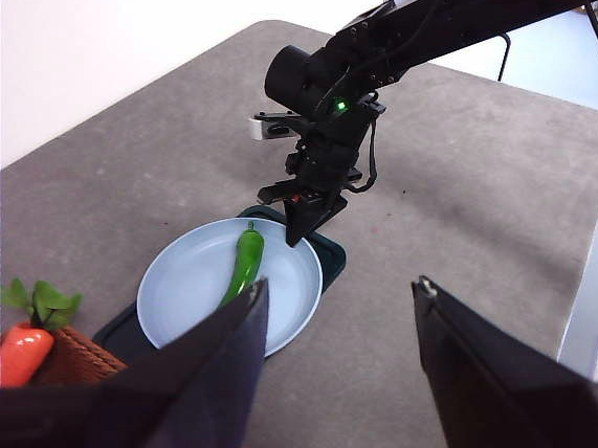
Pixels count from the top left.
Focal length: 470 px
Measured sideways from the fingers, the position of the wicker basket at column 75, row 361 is 25 cm left.
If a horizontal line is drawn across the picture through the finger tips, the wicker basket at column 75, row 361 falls below it.
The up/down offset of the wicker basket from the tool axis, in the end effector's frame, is 23 cm down.
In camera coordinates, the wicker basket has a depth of 44 cm.
